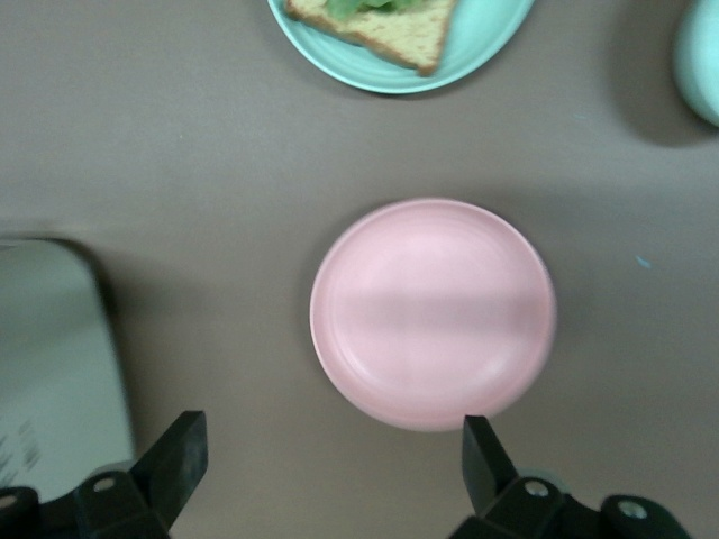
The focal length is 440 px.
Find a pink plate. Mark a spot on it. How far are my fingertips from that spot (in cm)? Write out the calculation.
Where the fingertips would meet: at (335, 438), depth ≈ 16.4 cm
Pink plate: at (433, 314), depth ≈ 37.9 cm
Forward = object depth − fingertip depth = 37.9 − 16.4 = 21.5 cm
Right of the fingertips ≈ 7.1 cm
Down from the fingertips ≈ -2.7 cm
Total distance = √(forward² + right² + down²) = √(21.5² + 7.1² + (-2.7)²) = 22.8 cm
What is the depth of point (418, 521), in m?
0.435
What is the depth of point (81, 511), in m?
0.095
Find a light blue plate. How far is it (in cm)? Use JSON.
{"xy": [483, 23], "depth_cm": 31.5}
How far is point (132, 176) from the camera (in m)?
0.365
